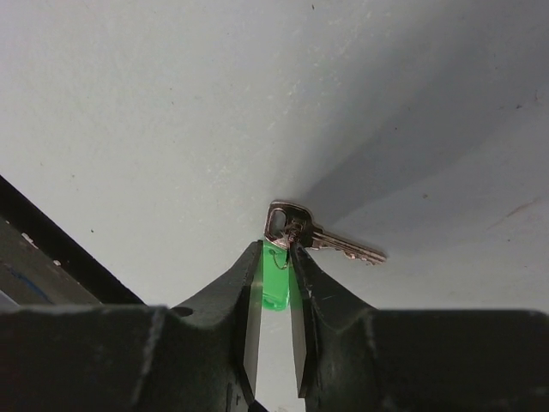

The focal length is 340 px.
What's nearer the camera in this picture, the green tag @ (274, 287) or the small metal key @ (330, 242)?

small metal key

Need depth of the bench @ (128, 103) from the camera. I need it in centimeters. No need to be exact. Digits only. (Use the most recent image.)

14

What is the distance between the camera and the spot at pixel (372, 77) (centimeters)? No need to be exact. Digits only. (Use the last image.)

10

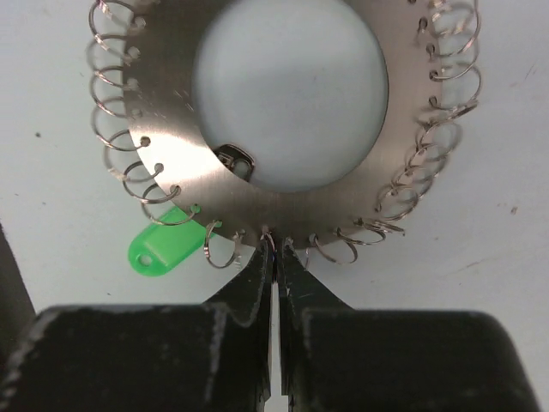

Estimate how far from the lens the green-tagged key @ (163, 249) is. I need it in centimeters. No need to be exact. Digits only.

15

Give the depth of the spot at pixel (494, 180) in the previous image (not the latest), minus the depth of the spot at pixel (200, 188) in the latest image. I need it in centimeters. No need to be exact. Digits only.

-4

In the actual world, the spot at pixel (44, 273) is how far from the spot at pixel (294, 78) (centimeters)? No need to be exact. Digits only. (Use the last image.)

15

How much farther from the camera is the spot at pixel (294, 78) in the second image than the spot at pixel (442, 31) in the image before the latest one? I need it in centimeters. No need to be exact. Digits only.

6

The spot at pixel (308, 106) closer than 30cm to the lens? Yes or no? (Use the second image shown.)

Yes.

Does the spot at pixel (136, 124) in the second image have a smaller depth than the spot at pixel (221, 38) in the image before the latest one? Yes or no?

No.

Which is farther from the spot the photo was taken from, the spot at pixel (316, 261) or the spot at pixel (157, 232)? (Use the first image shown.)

spot at pixel (157, 232)

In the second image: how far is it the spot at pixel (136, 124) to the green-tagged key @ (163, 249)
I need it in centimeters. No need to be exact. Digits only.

5

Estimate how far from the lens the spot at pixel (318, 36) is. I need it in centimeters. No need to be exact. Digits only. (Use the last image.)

15

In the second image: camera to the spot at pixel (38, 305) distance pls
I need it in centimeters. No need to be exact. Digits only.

16

